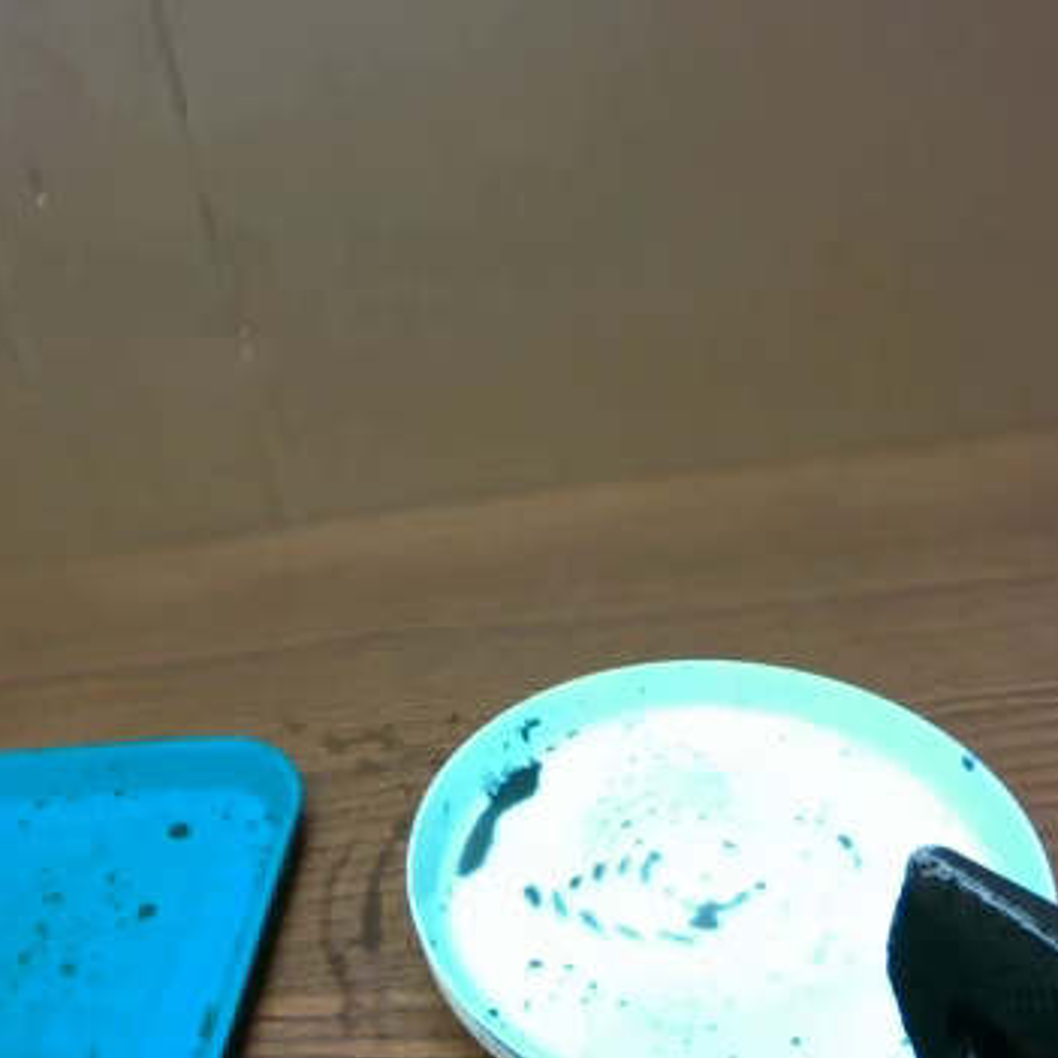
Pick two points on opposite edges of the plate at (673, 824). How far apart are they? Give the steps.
Actual span ~ 18.1 cm
Opposite edges: (408, 872), (1050, 872)
Span in the image = 1050 - 408 = 642 px
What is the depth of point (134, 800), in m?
0.406
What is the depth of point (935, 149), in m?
0.525
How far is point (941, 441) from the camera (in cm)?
58.6
